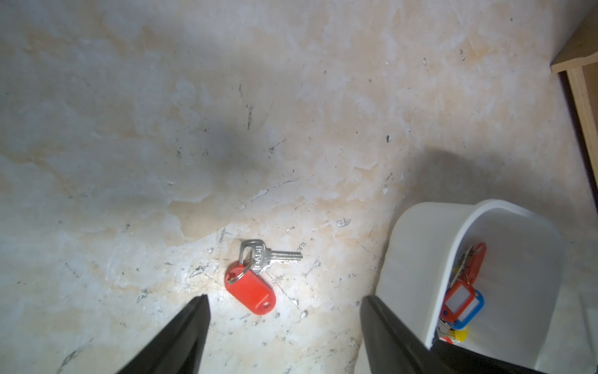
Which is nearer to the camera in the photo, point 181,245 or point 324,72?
point 181,245

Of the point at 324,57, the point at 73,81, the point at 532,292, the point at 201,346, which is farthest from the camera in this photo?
the point at 532,292

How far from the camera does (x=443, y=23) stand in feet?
0.679

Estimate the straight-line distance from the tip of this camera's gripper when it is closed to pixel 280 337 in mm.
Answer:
109

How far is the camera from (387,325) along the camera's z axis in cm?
7.4

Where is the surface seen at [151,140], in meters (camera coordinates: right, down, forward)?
(-0.091, -0.028, 0.136)

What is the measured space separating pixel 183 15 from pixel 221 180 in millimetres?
103

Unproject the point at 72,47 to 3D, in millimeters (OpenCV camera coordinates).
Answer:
(-126, -75, 120)

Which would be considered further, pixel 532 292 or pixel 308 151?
pixel 532 292

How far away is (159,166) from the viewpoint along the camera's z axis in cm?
13.9

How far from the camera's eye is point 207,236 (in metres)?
0.152

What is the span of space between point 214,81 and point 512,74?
13.27 inches

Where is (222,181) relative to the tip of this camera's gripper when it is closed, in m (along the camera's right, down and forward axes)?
(-0.051, -0.054, 0.057)

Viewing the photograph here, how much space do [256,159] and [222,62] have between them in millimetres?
66

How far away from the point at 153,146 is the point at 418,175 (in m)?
0.232

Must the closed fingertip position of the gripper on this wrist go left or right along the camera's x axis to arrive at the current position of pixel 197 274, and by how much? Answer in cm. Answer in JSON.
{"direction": "left", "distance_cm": 6.9}

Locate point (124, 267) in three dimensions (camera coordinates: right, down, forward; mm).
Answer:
(-110, 49, 137)

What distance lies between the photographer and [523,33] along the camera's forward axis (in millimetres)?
247

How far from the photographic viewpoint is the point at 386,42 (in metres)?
0.187

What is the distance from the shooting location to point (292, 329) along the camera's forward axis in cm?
18.1

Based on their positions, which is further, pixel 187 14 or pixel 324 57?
pixel 324 57

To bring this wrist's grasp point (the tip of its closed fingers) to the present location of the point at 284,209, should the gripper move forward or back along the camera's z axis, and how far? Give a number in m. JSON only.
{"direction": "forward", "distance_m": 0.074}

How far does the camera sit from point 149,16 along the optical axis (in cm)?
13.0

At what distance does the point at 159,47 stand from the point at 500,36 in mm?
345

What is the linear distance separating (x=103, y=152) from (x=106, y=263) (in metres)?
0.066

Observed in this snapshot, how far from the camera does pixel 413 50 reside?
0.648 feet

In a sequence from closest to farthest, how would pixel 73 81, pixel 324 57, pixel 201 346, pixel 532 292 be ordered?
pixel 201 346, pixel 73 81, pixel 324 57, pixel 532 292
